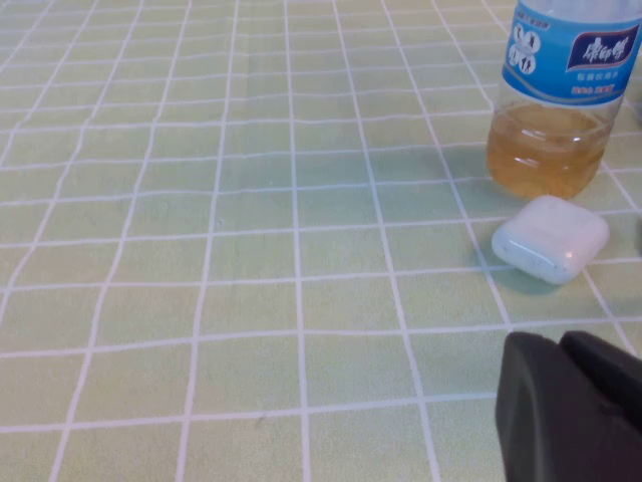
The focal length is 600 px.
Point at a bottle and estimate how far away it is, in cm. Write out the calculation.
Location: (572, 50)
Edges: (503, 81), (619, 106)
Size in pixels = √((619 − 503)² + (106 − 81)²) = 119 px
Real size ≈ 6.1 cm
Distance from the camera = focal length × real size ÷ size in pixels = 600 × 6.1 ÷ 119 = 30.8 cm
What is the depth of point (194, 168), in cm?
39.0
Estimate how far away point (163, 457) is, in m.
0.238
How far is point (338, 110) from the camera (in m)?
0.440
